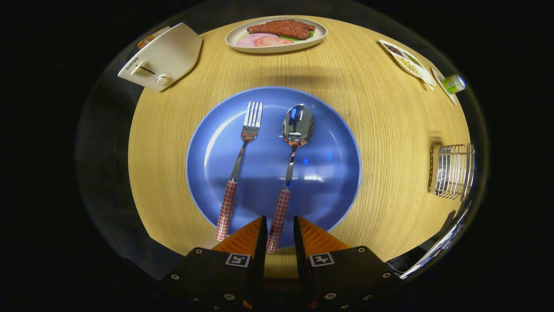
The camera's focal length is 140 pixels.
How far apart are the spoon seen at (291, 164) and the spot at (377, 92) in real space, point to point? [m] Round it.
0.19 m

Does the blue plate seen at (333, 173) lie beyond 0.2 m of the camera? (Y/N)
N

Give me the depth of the fork seen at (230, 196). [m] Round it.
0.15 m

I need the actual distance from the blue plate seen at (333, 173) to the fork seen at (230, 196), not the on-screen one. [m] Round it.
0.12 m

Compare the depth of the spot at (377, 92) and the spot at (184, 108). Which is farther?
The spot at (184, 108)

For this photo, is the spot at (249, 256) or the spoon seen at (291, 164) closer to the camera?
The spot at (249, 256)

How far are the spot at (368, 209) and the spot at (184, 108) from each other? [m] Round it.
0.35 m

